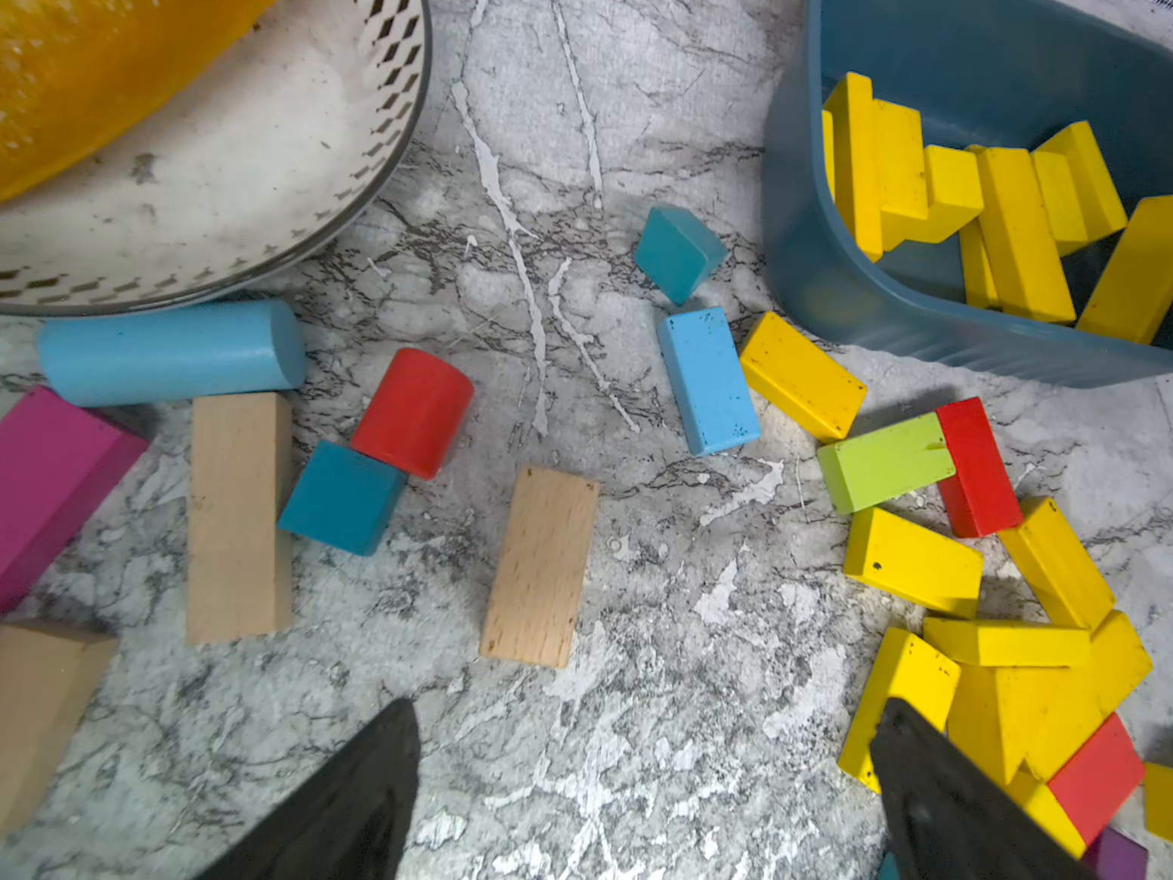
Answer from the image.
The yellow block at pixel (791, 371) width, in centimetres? 3.2 centimetres
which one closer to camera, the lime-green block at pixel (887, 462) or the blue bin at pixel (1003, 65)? the lime-green block
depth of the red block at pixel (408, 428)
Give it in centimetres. 16.9 centimetres
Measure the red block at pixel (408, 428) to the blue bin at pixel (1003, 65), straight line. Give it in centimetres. 33.0 centimetres
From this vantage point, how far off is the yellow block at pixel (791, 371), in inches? 8.8 inches
